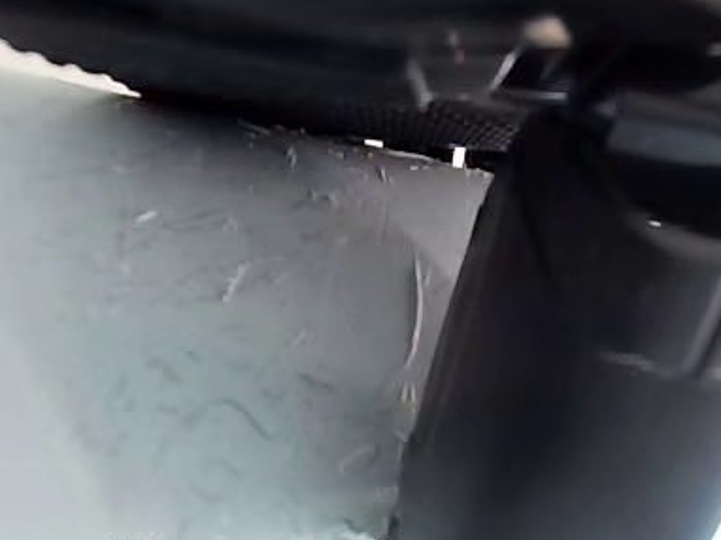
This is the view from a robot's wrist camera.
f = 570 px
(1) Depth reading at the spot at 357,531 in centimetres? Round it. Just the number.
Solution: 9
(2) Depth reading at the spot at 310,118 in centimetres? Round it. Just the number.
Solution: 9
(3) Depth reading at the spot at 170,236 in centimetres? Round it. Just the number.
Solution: 8
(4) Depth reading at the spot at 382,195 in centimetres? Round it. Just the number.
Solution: 9
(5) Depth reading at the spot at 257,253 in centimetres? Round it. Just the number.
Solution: 9
